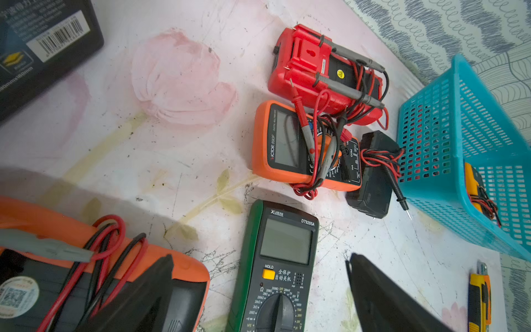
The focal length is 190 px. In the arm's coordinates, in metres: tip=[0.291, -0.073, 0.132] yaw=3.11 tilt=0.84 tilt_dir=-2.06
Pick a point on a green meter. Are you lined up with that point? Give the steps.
Green meter: at (271, 292)
Going straight down, the gripper lands at: (213, 240)
Gap right in the image ≈ 0.055 m
Gap up in the image ≈ -0.046 m
Image right, in the arm's axes = (cos(yaw), sin(yaw)) = (cos(3.11), sin(3.11)) = (-1.000, 0.032)
Image up, in the arm's axes = (-sin(yaw), cos(yaw)) = (-0.032, -1.000)
Move = gap right × image right + gap up × image up = 0.055 × (-1.000, 0.032) + (-0.046) × (-0.032, -1.000) = (-0.054, 0.048) m
Goal = tip + move = (0.291, -0.073) + (-0.054, 0.048) = (0.237, -0.025) m
Length of the move = √((-0.054)² + 0.048²) = 0.072 m
Lined up (within 0.02 m)? 0.072 ≥ 0.02, so no
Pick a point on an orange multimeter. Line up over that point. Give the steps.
Orange multimeter: at (281, 156)
Going straight down, the gripper lands at: (213, 240)
Gap right in the image ≈ 0.057 m
Gap up in the image ≈ 0.080 m
Image right, in the arm's axes = (cos(yaw), sin(yaw)) = (cos(3.11), sin(3.11)) = (-1.000, 0.032)
Image up, in the arm's axes = (-sin(yaw), cos(yaw)) = (-0.032, -1.000)
Move = gap right × image right + gap up × image up = 0.057 × (-1.000, 0.032) + 0.080 × (-0.032, -1.000) = (-0.060, -0.078) m
Goal = tip + move = (0.291, -0.073) + (-0.060, -0.078) = (0.231, -0.151) m
Length of the move = √((-0.060)² + (-0.078)²) = 0.098 m
Lined up before the move (within 0.02 m)? 0.098 ≥ 0.02, so no
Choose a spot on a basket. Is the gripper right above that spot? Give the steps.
Basket: at (456, 127)
Going straight down, the gripper lands at: (213, 240)
Gap right in the image ≈ 0.309 m
Gap up in the image ≈ 0.133 m
Image right, in the arm's axes = (cos(yaw), sin(yaw)) = (cos(3.11), sin(3.11)) = (-1.000, 0.032)
Image up, in the arm's axes = (-sin(yaw), cos(yaw)) = (-0.032, -1.000)
Move = gap right × image right + gap up × image up = 0.309 × (-1.000, 0.032) + 0.133 × (-0.032, -1.000) = (-0.313, -0.123) m
Goal = tip + move = (0.291, -0.073) + (-0.313, -0.123) = (-0.022, -0.196) m
Length of the move = √((-0.313)² + (-0.123)²) = 0.336 m
Lined up (within 0.02 m)? 0.336 ≥ 0.02, so no
